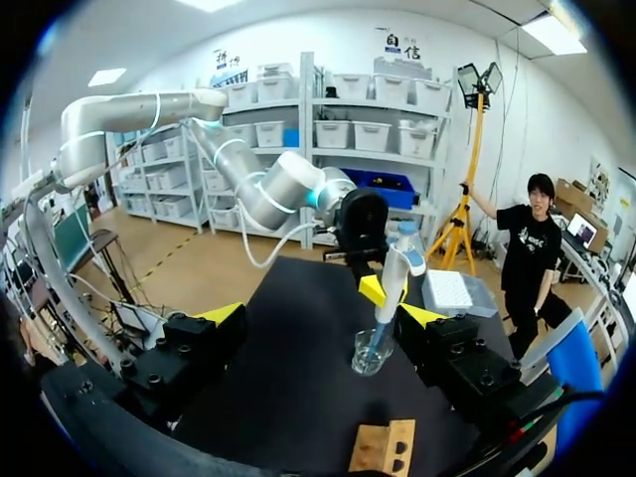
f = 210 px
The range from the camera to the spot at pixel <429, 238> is 69 in.
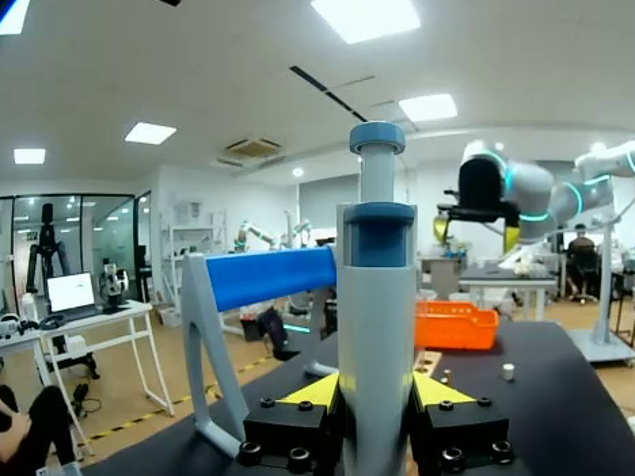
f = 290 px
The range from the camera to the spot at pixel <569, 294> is 132 in.
